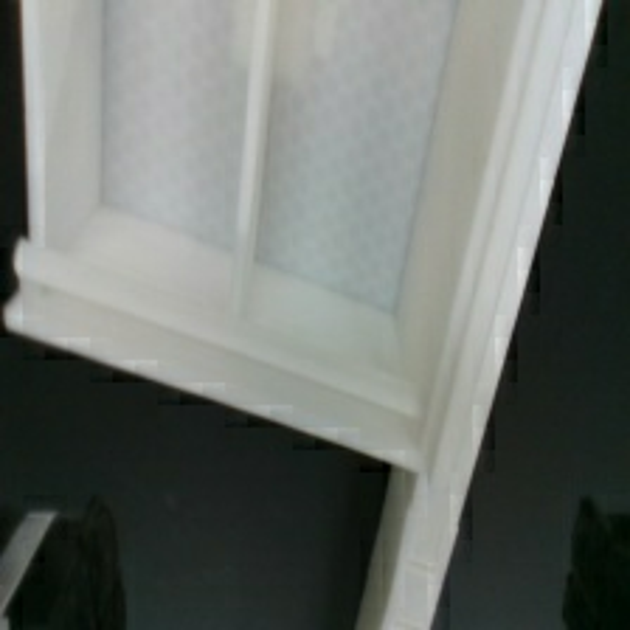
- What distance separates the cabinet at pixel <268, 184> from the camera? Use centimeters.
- 17.6 cm
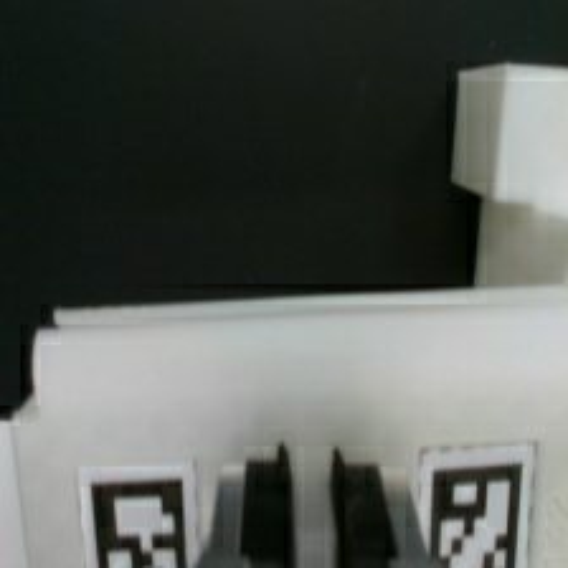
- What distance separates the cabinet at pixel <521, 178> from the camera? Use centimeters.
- 11.0 cm
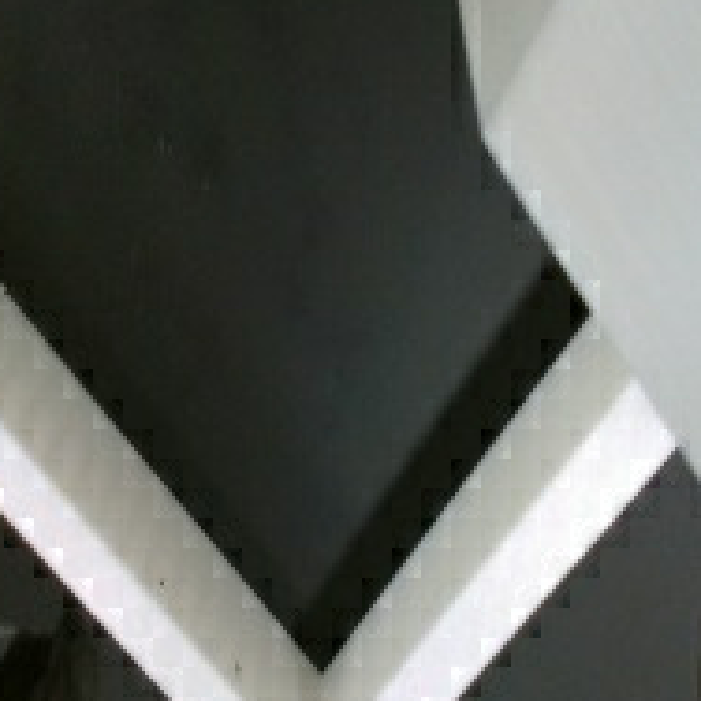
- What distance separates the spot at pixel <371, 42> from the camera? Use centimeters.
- 18.1 cm
